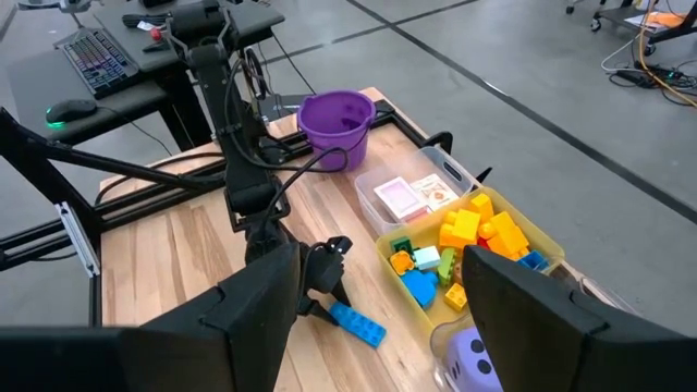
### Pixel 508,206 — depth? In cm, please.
Approx. 62.7 centimeters

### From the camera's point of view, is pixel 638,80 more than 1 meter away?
Yes

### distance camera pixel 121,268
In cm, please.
Approx. 68.3 centimeters

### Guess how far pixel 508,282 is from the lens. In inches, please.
Approx. 3.1 inches

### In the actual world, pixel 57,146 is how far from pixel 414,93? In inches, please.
Approx. 93.1 inches

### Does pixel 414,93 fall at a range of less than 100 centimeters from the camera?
No

